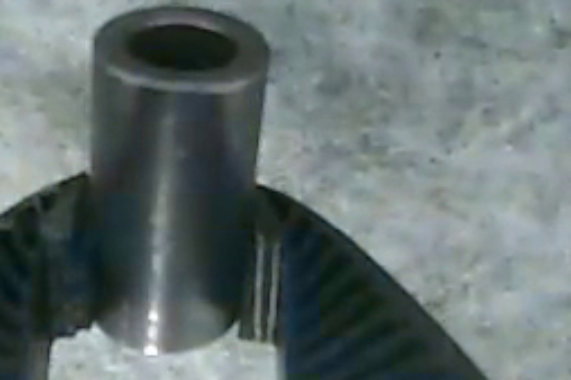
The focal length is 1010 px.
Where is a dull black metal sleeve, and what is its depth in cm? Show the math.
Location: (180, 163)
Endpoints: (162, 355), (184, 7)
Apparent size = √((184 − 162)² + (355 − 7)²) = 349 px
Physical size ≈ 4.0 cm
Depth = focal length × physical size / apparent size = 1010 × 4.0 / 349 = 11.6 cm
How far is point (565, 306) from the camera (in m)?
0.148
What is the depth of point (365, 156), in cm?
14.2
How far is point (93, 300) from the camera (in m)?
0.119
